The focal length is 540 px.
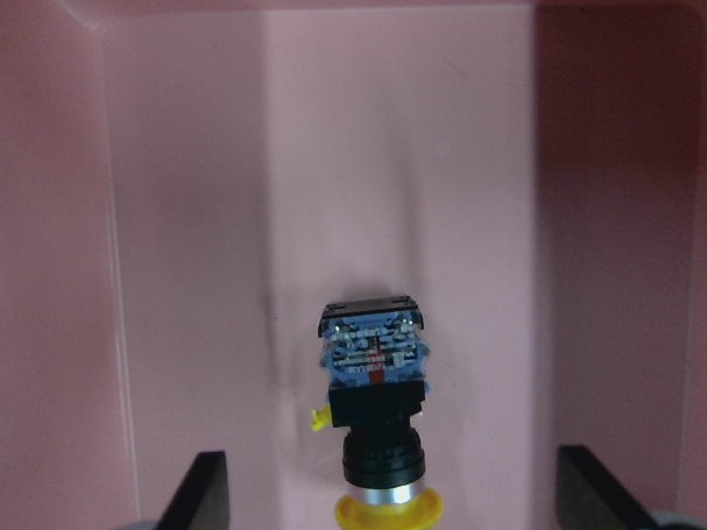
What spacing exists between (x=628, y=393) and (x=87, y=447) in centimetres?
20.0

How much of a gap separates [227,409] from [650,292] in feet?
0.552

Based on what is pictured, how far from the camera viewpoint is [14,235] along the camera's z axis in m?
0.149

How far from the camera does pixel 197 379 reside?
8.13 inches

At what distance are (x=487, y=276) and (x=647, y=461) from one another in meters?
0.099

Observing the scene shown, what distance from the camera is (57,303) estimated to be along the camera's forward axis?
16.8 centimetres

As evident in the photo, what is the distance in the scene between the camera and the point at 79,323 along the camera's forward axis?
0.590 feet

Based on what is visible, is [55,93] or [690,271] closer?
[55,93]

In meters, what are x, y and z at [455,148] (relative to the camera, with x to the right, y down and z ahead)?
(0.038, -0.043, 0.200)

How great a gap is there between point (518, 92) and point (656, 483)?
163 millimetres

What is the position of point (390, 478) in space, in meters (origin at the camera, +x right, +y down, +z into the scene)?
(0.012, 0.071, 0.179)

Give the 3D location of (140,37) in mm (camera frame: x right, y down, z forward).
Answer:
(-76, -81, 192)

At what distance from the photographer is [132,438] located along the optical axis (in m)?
0.208

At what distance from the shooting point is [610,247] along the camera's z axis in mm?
205

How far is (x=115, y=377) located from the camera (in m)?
0.203

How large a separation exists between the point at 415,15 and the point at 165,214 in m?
0.116

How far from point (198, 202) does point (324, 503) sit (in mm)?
127

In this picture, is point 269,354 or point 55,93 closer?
point 55,93

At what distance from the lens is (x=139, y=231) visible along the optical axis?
0.653 feet

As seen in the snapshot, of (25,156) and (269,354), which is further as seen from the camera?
(269,354)

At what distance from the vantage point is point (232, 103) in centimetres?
19.5
